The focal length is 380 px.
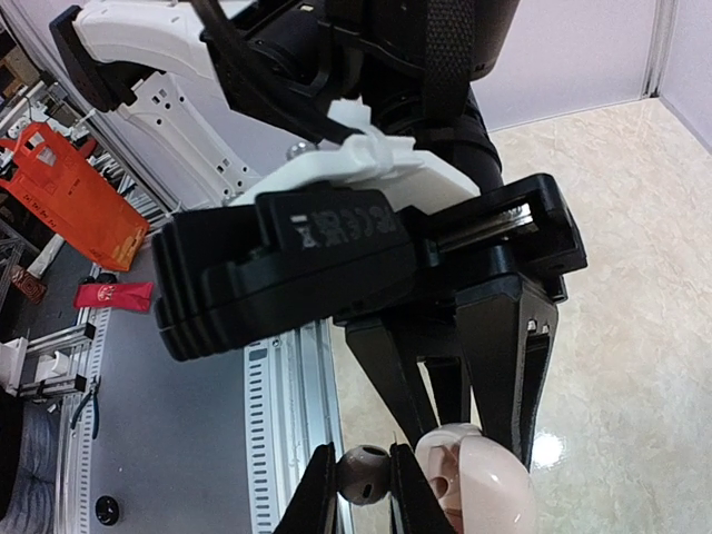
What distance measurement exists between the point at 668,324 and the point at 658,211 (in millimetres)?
178

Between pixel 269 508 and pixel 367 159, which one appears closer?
pixel 367 159

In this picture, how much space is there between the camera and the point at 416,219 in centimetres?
12.4

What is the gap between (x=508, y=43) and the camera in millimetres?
505

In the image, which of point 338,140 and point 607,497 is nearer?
point 338,140

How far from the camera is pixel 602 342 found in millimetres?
374

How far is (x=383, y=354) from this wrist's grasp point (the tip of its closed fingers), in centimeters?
4.0

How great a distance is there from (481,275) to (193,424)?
50.3 centimetres

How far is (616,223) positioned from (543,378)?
44.2 centimetres

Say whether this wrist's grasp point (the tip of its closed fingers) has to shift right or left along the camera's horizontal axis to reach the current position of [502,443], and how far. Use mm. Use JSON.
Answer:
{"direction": "right", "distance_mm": 43}

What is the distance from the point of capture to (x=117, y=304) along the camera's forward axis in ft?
2.06

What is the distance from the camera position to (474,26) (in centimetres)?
10.8

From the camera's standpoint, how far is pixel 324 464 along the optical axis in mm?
81

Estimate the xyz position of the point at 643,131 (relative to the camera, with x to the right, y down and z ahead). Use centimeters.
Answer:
(50.5, -23.6, 51.0)

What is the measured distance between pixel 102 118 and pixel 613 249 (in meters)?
0.81

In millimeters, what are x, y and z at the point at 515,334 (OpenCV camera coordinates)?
(45, 19, 100)

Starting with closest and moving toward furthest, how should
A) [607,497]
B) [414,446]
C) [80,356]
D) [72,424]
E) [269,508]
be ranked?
[414,446], [607,497], [269,508], [72,424], [80,356]

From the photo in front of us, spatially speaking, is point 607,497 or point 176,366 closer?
point 607,497

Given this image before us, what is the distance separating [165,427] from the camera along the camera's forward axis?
47.8 cm

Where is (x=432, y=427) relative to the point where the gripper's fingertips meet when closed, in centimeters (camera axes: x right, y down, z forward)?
(2.6, 0.5, 3.3)

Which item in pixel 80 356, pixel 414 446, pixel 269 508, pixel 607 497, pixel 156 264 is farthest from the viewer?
pixel 80 356

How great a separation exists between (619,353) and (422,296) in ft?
1.25

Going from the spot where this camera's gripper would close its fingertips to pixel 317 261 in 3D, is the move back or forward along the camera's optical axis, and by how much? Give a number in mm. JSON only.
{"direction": "back", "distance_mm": 33}

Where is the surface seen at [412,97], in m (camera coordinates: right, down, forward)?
(0.023, -0.070, 0.147)

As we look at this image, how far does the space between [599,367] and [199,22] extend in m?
0.48

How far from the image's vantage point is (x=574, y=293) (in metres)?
0.42

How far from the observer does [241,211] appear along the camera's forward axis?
0.204 feet
